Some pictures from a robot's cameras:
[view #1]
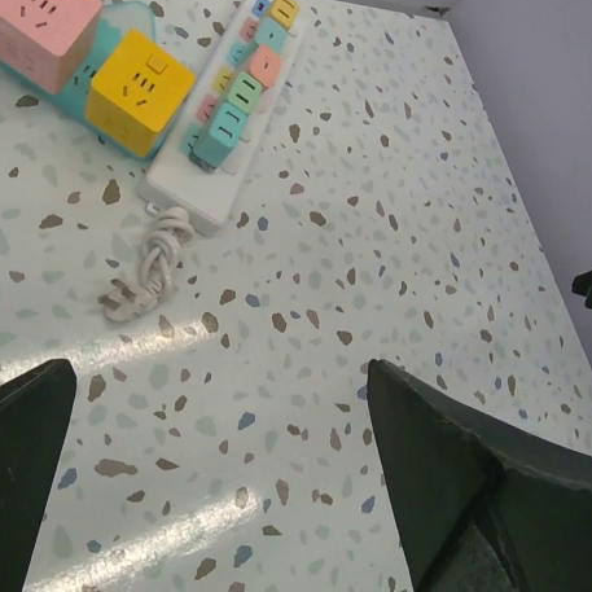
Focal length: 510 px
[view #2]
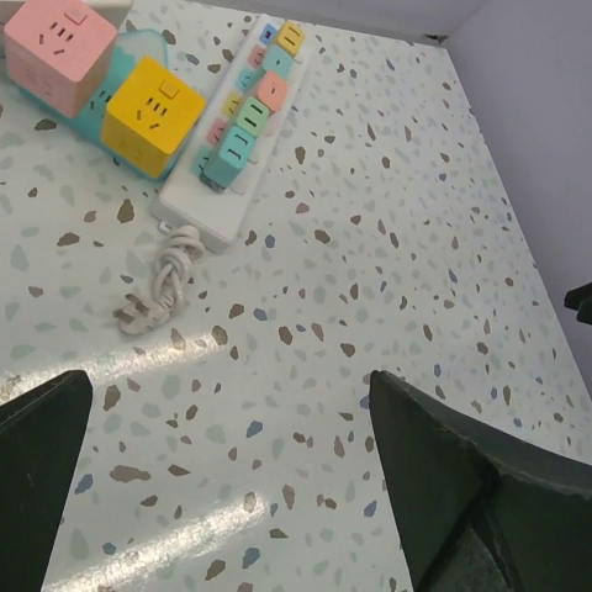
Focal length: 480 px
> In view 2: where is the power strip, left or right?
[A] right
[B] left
B
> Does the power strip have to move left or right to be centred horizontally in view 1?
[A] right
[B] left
A
